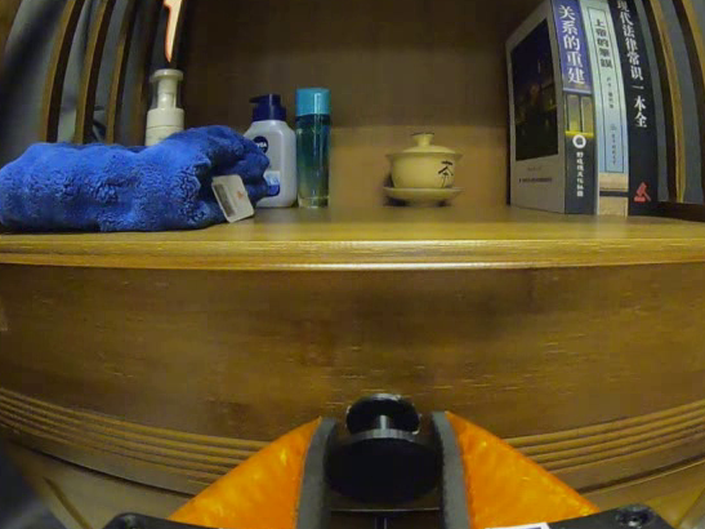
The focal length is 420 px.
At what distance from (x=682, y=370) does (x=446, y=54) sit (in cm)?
49.2

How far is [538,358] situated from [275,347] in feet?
0.37

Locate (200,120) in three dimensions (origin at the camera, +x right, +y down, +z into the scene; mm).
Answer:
(-211, -222, 519)

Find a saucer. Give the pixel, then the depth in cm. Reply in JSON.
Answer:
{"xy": [423, 195], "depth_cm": 43.1}

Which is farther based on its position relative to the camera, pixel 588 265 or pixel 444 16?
pixel 444 16

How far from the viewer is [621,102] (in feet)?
0.98

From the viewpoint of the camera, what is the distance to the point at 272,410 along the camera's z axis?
0.17m

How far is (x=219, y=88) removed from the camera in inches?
19.96

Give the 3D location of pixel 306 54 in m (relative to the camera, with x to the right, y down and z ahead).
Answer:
(-0.066, -0.314, 0.490)

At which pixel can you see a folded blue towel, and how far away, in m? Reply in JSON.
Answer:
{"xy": [128, 181], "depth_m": 0.207}

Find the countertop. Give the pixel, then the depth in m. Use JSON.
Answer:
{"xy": [386, 239], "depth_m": 0.182}

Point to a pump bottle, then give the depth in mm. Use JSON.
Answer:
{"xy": [164, 106], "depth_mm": 426}

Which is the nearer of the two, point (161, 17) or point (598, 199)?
point (598, 199)

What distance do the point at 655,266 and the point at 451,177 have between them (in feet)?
0.98

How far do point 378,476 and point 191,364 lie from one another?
0.10 metres

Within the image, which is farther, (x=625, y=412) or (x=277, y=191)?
(x=277, y=191)

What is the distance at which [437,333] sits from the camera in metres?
0.17

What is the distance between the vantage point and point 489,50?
0.47 m

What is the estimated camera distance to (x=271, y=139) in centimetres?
43.1

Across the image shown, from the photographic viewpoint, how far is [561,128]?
1.054 ft

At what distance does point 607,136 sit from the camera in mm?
308

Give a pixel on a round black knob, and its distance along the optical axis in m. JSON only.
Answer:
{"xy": [382, 448], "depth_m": 0.130}
